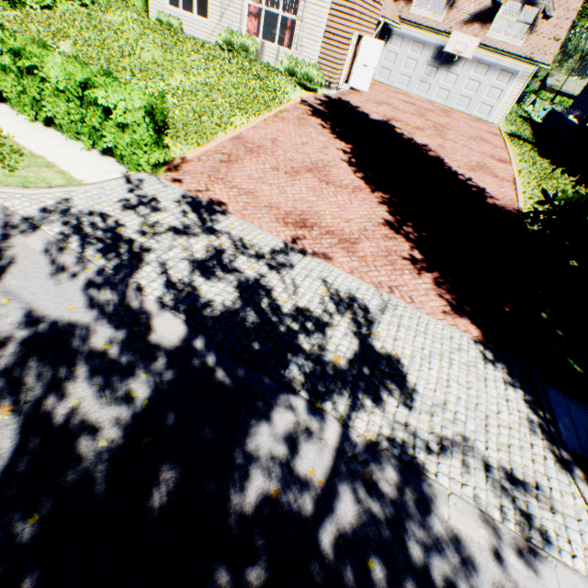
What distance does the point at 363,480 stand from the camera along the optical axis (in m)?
3.72

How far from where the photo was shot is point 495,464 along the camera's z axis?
4.27m

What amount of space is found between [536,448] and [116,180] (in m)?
9.85

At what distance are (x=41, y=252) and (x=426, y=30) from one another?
24.5 meters

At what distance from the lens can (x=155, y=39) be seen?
47.3 feet

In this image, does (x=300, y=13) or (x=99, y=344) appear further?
(x=300, y=13)

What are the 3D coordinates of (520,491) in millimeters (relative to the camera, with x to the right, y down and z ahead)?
(3144, 2736, 4082)

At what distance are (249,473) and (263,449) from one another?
31cm

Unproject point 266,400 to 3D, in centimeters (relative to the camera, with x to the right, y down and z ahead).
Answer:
(-38, 151, 418)

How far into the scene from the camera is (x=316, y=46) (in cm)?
1377

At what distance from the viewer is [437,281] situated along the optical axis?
715 centimetres

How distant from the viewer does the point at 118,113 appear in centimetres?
663

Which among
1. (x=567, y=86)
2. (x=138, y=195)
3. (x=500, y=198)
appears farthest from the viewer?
(x=567, y=86)

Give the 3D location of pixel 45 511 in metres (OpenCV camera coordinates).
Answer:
(-2.43, 2.12, 2.87)

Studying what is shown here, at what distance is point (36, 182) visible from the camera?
627 centimetres

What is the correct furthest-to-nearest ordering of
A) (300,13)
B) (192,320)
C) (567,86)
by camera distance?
(567,86), (300,13), (192,320)

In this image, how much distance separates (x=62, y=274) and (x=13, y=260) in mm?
820

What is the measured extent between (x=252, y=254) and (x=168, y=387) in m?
3.27

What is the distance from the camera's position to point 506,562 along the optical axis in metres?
3.46

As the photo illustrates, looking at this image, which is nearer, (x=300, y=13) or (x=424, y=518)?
(x=424, y=518)

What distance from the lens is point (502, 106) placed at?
63.2 feet

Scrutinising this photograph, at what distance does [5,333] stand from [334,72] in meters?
16.6

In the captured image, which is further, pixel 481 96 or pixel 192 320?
pixel 481 96
